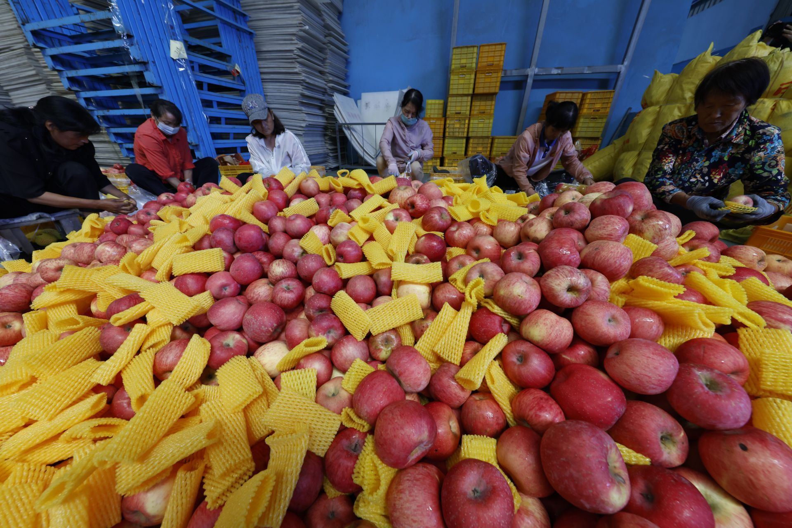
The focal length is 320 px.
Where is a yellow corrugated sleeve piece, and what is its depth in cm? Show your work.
Position in the image: (306, 415)
Opposite edges: (272, 403), (335, 435)
Apparent span = sqrt((335 - 272)^2 + (435 - 403)^2) = 71 px
Actual span: about 7.3 cm
Distance from the camera = focal length * actual span / apparent span = 320 * 7.3 / 71 = 32.9 cm
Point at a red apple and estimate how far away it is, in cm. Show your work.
Position in the image: (588, 460)
Opposite edges: (550, 427), (621, 508)
Apparent span = sqrt((621 - 550)^2 + (508 - 427)^2) = 108 px
Actual span: about 9.2 cm
Distance from the camera = focal length * actual span / apparent span = 320 * 9.2 / 108 = 27.3 cm
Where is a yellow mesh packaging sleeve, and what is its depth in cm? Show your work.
Position in the image: (165, 457)
Opposite edges: (116, 488), (218, 423)
Apparent span = sqrt((218 - 116)^2 + (488 - 423)^2) = 121 px
Actual span: about 11.1 cm
Distance from the camera = focal length * actual span / apparent span = 320 * 11.1 / 121 = 29.4 cm
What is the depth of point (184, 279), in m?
0.427
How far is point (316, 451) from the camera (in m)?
0.322
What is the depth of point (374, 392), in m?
0.334
